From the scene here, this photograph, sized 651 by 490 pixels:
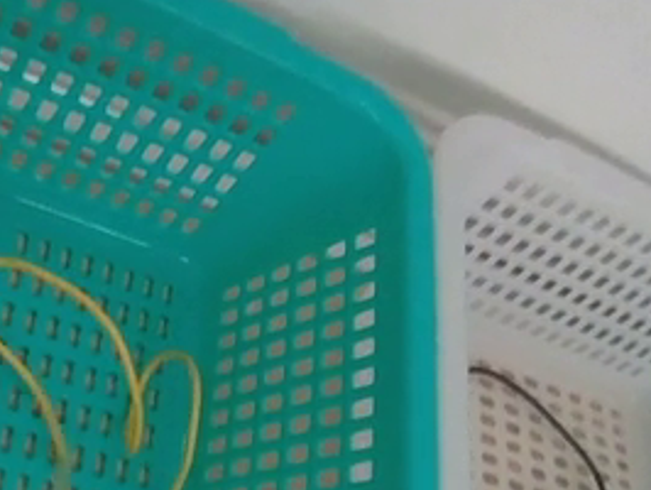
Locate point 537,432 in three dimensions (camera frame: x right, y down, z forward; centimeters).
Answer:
(10.2, 9.1, 47.7)

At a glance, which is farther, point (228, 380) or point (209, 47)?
point (228, 380)

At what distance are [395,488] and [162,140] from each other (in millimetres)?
150

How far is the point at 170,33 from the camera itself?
1.032 feet

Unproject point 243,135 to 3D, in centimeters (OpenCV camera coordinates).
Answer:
(-3.1, -4.0, 35.0)

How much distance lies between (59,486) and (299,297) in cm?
10.9

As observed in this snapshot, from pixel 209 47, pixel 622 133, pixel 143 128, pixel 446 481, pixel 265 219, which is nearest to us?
pixel 446 481

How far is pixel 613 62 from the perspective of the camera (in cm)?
46.5

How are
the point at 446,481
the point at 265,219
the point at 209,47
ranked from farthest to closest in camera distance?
the point at 265,219
the point at 209,47
the point at 446,481

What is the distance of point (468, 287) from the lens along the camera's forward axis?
1.486 feet

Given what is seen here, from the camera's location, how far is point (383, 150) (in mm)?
348

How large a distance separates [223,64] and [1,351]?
12.5 centimetres

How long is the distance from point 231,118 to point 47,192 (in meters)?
0.08

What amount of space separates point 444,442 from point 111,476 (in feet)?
0.39

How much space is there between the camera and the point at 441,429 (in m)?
0.30

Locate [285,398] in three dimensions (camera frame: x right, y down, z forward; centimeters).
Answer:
(-1.5, 5.4, 33.9)

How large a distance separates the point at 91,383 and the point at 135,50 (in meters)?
0.12

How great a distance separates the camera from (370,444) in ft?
1.00

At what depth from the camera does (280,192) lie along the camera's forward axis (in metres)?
0.36

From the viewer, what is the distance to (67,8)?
303 millimetres

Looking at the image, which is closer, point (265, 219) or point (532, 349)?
point (265, 219)

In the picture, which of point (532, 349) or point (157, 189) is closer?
point (157, 189)

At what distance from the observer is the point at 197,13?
1.024 ft
